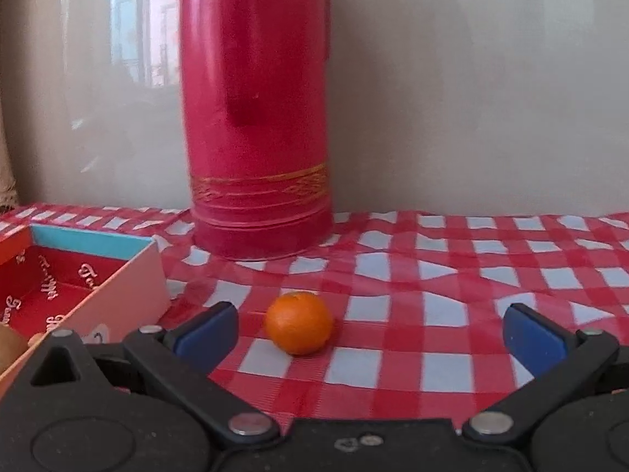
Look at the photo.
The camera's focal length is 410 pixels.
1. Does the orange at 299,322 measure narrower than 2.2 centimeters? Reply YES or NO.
NO.
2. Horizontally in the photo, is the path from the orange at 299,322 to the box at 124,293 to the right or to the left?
Left.
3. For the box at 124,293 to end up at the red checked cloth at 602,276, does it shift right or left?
Right.
